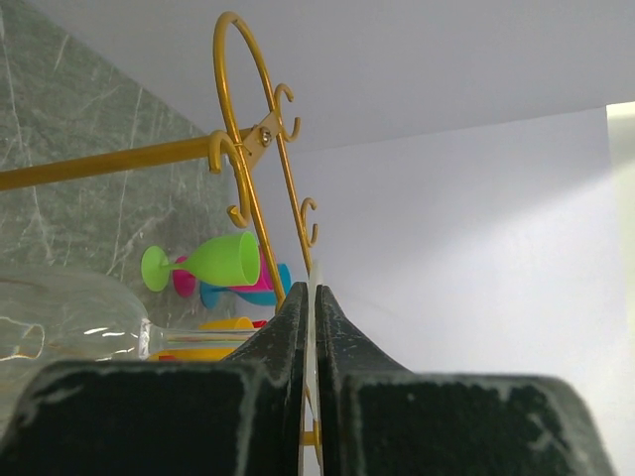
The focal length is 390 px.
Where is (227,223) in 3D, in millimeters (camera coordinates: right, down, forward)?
(-214, -41, 935)

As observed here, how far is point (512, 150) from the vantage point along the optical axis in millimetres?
872

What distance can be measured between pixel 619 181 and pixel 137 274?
3.204ft

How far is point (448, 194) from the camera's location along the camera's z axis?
892mm

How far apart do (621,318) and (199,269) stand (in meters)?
0.857

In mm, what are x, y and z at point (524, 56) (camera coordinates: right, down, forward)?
(337, -300, 623)

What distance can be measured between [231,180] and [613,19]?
796 mm

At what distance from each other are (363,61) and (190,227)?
0.437 metres

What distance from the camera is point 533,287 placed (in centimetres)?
84.2

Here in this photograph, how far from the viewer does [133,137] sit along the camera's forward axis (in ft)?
2.014

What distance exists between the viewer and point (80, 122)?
0.507 meters

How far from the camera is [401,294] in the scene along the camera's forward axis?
2.931ft

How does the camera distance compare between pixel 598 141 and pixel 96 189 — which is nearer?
pixel 96 189

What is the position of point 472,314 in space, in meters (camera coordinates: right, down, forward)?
(0.348, 0.165, 0.861)

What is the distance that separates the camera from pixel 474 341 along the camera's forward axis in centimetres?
85.6

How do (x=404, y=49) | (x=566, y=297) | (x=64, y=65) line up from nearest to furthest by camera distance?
(x=64, y=65) < (x=404, y=49) < (x=566, y=297)

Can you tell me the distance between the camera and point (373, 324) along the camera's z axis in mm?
899

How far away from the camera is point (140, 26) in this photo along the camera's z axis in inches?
19.81

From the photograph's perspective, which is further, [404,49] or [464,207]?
[464,207]

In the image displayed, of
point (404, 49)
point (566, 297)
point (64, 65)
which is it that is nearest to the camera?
point (64, 65)

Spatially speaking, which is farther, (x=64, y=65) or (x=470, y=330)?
(x=470, y=330)

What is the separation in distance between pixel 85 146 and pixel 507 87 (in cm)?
71.7

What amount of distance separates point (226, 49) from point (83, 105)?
21.1 centimetres
